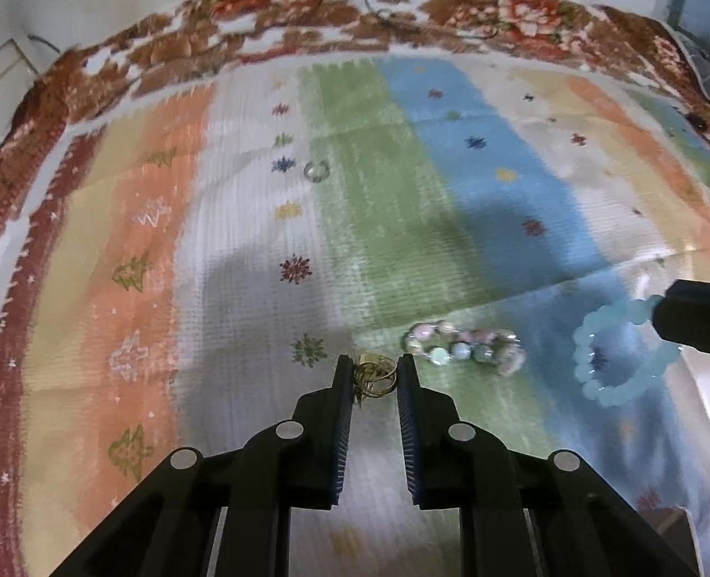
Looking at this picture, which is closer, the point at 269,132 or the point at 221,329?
the point at 221,329

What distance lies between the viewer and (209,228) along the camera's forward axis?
25.9 centimetres

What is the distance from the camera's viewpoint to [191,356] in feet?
0.670

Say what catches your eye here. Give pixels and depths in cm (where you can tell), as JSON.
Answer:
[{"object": "pale blue bead bracelet", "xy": [615, 356]}, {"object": "striped cloth", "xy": [425, 182], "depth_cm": 28.3}, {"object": "gold ring", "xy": [375, 380]}]

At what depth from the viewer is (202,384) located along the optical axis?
7.67 inches

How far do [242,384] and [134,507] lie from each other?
5.79 inches

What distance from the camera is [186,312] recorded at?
0.724 feet

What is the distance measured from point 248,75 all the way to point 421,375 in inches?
17.92

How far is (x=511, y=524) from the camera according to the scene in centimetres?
4.8

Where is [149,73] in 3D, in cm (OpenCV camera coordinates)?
(-37.9, -38.3, 45.2)

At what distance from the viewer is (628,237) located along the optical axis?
0.817 feet

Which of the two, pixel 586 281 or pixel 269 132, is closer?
pixel 586 281

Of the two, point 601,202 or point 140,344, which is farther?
point 601,202

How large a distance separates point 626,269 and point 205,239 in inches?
13.93

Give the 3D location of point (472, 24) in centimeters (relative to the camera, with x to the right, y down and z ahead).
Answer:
(24.0, -55.8, 53.8)

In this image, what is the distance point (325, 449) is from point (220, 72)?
1.772ft

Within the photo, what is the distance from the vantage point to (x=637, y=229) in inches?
9.98

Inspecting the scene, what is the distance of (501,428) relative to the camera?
0.180 m
